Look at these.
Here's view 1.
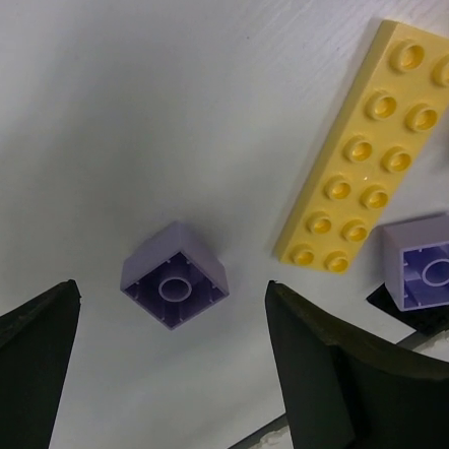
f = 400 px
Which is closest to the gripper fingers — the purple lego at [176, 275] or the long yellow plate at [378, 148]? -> Of the purple lego at [176, 275] and the long yellow plate at [378, 148], the one closer to the gripper's fingertips is the purple lego.
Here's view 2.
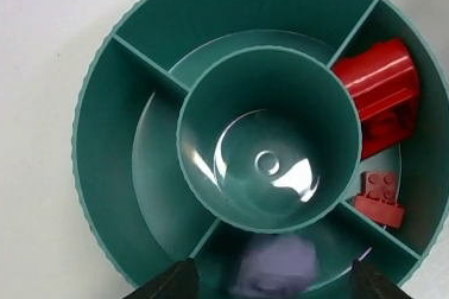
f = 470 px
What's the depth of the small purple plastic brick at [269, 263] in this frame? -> Along the camera's viewing axis, the small purple plastic brick at [269, 263] is 8.1 inches out.
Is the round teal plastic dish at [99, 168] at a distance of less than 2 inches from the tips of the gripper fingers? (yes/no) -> no
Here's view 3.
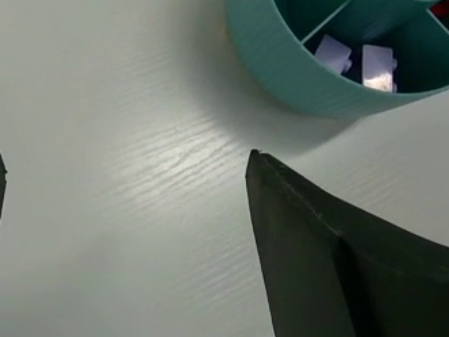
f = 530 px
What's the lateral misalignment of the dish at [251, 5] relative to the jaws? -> The TCP must translate sideways to align with the dish at [251, 5], by 2.7 inches right.
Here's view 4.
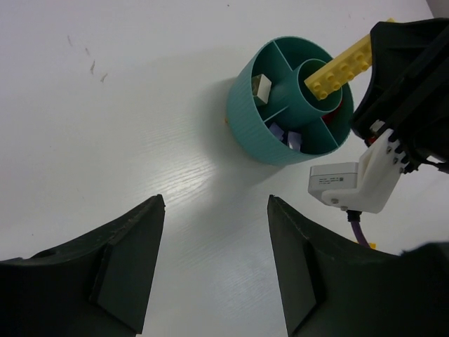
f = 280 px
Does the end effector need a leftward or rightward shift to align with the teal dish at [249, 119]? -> Horizontally, the teal dish at [249, 119] is offset from the gripper to the right.
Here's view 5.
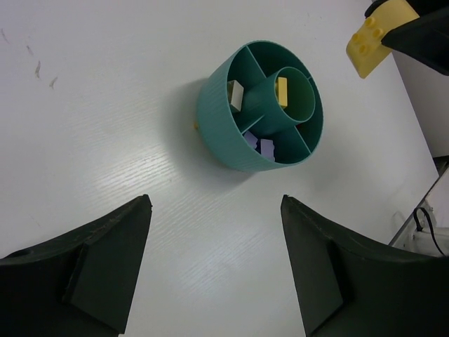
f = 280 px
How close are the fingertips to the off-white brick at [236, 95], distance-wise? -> The gap between the jaw tips and the off-white brick at [236, 95] is about 7.7 inches.
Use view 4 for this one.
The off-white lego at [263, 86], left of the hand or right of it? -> Measured against the claw, the off-white lego at [263, 86] lies right.
